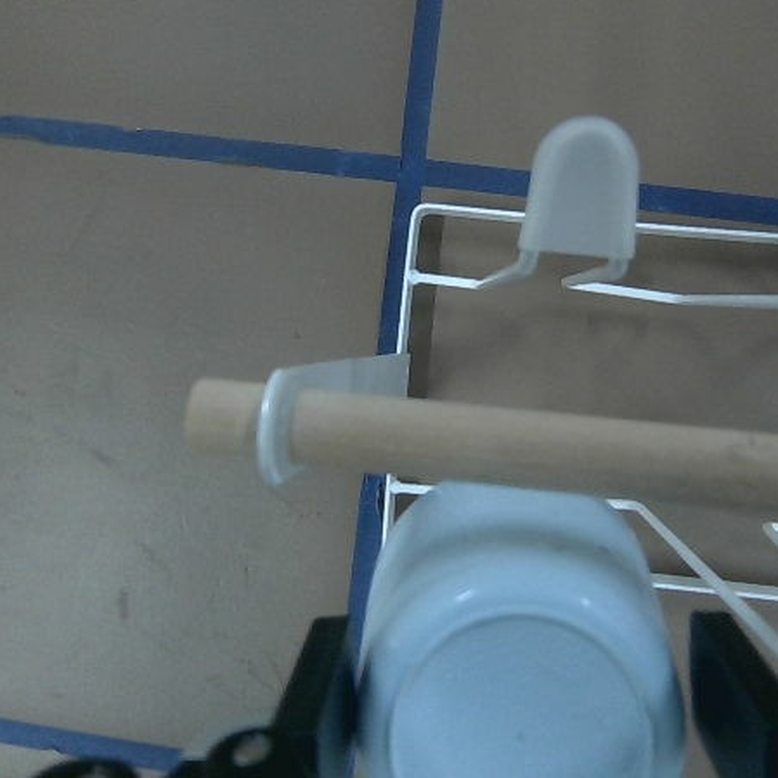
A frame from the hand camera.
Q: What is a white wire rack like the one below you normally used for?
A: Holding or drying dishes
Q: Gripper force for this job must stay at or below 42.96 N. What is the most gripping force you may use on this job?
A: 42.96 N
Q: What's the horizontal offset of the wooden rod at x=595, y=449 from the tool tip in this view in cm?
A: right: 1.0
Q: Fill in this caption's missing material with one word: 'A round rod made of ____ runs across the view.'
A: Wood
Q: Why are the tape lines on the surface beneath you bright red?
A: The tape lines are blue, not red.
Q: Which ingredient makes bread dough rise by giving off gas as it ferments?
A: Yeast
